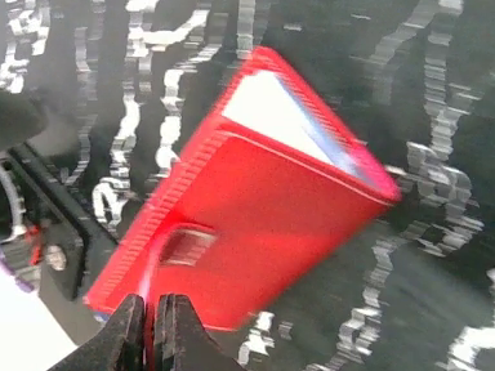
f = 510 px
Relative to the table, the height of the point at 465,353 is 0 mm.
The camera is 175 mm above the table.
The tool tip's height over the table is 92 mm.
